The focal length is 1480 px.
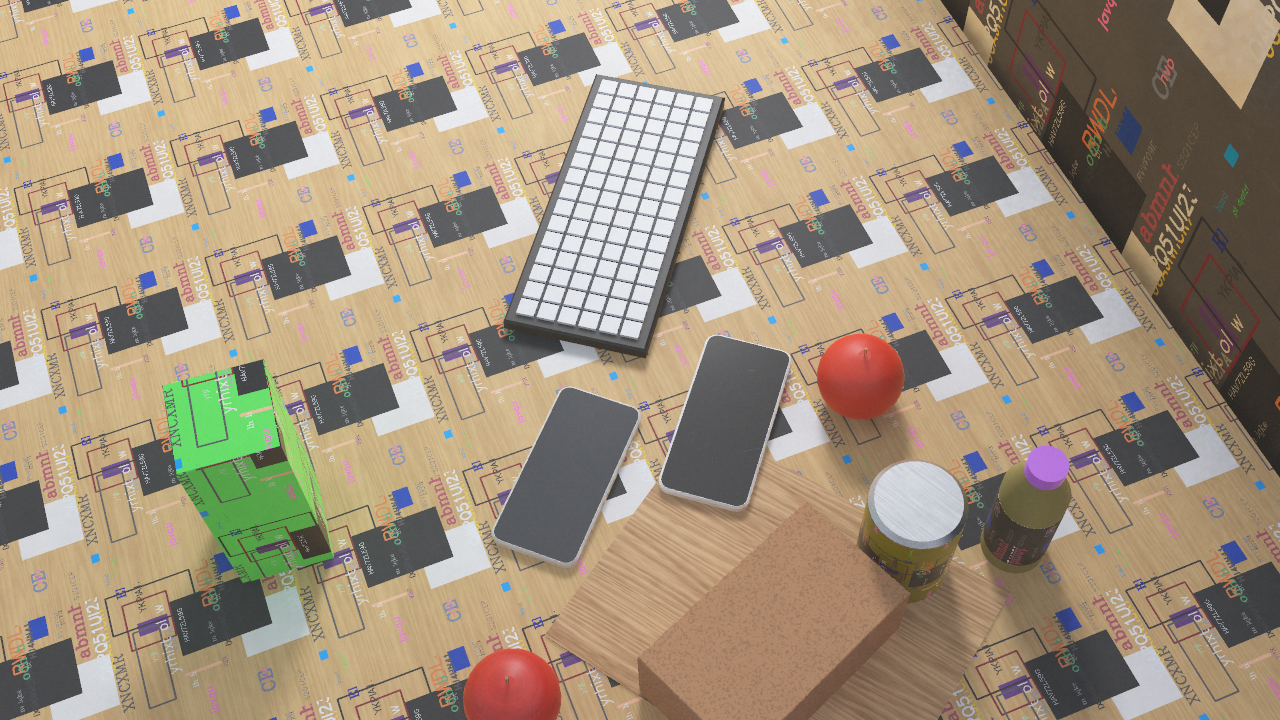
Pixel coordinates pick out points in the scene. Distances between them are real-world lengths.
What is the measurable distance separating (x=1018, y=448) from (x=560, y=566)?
1.296 ft

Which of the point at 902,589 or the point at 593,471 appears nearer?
the point at 902,589

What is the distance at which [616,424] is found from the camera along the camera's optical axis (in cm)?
125.5

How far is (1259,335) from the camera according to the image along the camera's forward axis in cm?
118.4

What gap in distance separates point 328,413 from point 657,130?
1.352 feet

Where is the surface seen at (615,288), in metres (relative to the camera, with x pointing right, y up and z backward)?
(-0.022, 0.063, -1.318)

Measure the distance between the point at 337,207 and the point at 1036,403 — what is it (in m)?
0.66

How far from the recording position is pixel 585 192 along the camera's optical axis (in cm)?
137.6

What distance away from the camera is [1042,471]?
1077 millimetres

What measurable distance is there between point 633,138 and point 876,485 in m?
0.47

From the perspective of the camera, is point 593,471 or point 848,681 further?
point 593,471

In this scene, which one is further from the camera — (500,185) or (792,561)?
(500,185)

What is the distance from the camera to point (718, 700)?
1.06m

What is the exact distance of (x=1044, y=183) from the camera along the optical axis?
1391 mm

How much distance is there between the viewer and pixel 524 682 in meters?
1.08

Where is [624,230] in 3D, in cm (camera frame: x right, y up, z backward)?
(-1.4, 11.8, -135.2)

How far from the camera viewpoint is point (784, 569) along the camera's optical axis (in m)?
1.11

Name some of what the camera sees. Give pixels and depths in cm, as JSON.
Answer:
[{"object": "phone", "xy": [567, 477], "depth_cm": 123.0}, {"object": "can", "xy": [914, 524], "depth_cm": 108.7}]
